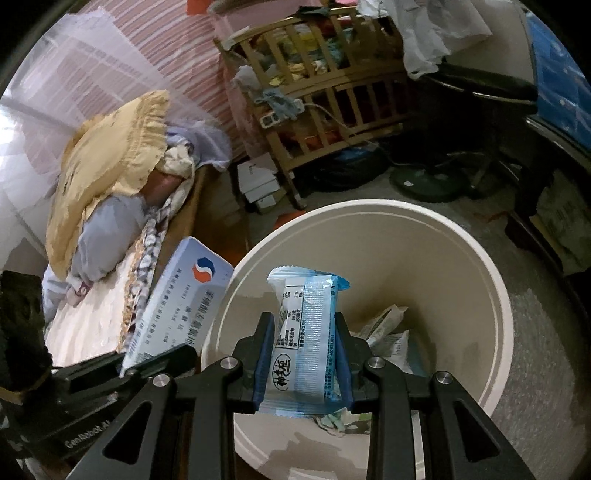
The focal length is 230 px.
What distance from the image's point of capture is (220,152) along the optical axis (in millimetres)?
653

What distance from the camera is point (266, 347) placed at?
93mm

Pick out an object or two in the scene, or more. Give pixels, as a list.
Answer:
- yellow pillow [107,155]

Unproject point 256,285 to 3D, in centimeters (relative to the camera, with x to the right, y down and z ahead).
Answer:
(-4.6, 2.6, 25.3)

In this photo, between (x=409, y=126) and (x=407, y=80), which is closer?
(x=407, y=80)

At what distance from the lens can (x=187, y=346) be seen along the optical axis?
5.18 inches

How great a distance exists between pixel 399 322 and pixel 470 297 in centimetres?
15.4

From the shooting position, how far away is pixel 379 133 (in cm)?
85.3

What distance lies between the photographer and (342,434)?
0.763 ft

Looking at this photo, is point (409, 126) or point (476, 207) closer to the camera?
point (476, 207)

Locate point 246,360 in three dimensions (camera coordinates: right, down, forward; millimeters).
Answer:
(-20, 38, 81)

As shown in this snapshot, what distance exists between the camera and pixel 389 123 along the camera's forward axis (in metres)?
0.827

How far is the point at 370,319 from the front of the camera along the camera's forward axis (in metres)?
0.362

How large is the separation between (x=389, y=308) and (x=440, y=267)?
0.445ft

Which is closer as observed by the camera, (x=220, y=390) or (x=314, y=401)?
(x=220, y=390)

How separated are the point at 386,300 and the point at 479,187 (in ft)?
2.629

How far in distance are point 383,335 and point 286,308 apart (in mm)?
232

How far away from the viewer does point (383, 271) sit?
287mm
